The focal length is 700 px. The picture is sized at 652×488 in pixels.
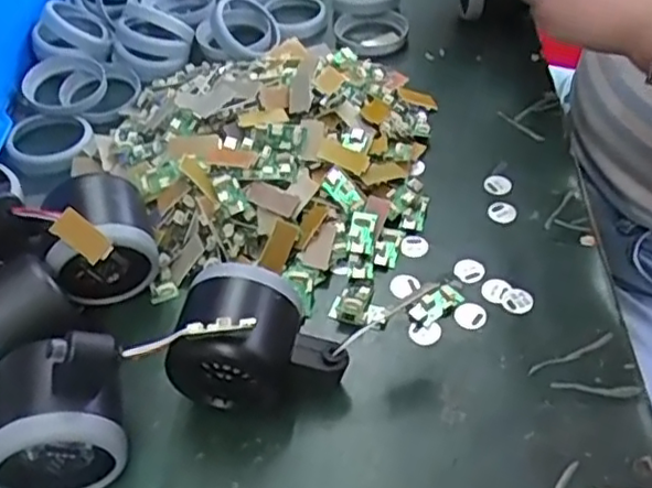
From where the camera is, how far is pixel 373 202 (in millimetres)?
430

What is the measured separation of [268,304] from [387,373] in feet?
0.255

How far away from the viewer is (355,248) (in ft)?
1.334

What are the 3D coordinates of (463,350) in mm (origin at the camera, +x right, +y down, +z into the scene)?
(73, 56, 370)

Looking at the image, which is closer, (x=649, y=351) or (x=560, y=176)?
(x=560, y=176)

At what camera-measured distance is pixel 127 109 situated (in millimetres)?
507

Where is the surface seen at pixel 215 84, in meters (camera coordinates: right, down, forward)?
(-0.070, -0.102, 0.449)

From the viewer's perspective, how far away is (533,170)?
17.81 inches

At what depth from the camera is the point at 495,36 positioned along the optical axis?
0.559 meters

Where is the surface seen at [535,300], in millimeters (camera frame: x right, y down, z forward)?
(116, 31, 388)

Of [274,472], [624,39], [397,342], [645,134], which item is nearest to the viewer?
[274,472]

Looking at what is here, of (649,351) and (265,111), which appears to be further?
(649,351)

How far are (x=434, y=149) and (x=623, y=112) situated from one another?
0.584 ft

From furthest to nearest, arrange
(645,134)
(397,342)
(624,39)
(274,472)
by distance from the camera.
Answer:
(645,134) → (624,39) → (397,342) → (274,472)

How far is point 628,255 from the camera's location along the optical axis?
0.577m

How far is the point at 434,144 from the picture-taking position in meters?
0.472

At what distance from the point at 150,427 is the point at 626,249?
412 millimetres

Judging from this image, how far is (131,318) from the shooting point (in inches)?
15.83

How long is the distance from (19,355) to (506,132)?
0.333 metres

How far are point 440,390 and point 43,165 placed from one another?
0.995 ft

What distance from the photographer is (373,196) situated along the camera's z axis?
0.432 metres

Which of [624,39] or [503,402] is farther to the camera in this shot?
[624,39]

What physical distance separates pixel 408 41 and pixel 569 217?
0.221 m
